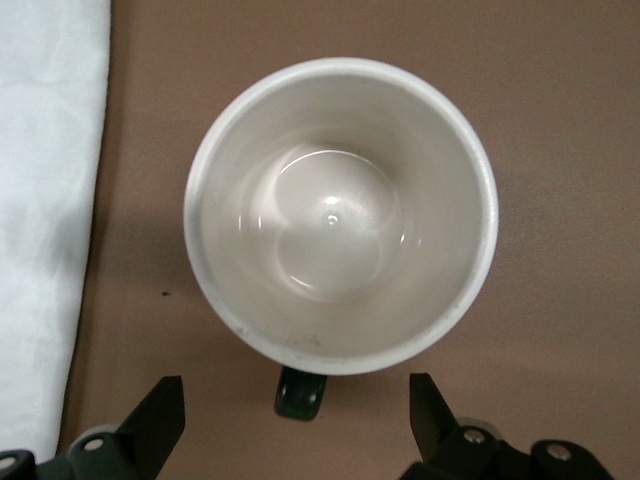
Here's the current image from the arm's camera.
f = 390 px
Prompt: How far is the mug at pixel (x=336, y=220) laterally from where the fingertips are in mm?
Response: 18 mm right

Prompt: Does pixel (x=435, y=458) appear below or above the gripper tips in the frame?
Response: below

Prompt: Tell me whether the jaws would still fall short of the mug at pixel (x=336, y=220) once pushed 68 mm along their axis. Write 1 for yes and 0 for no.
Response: 0

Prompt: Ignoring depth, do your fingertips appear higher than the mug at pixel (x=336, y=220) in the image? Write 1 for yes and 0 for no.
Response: 0

